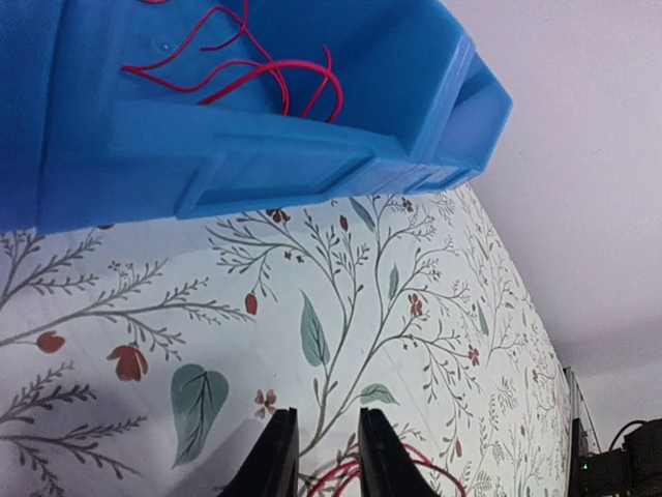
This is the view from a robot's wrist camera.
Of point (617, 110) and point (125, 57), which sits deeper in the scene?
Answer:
Point (617, 110).
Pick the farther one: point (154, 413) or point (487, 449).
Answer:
Point (487, 449).
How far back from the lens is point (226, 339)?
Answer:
About 11.6 centimeters.
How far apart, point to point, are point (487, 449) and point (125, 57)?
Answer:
About 31.5 centimeters.
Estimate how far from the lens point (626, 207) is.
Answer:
About 38.2 centimeters.
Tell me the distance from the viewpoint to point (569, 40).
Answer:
About 36.1 centimeters.
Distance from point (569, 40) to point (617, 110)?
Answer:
About 11.9 centimeters.
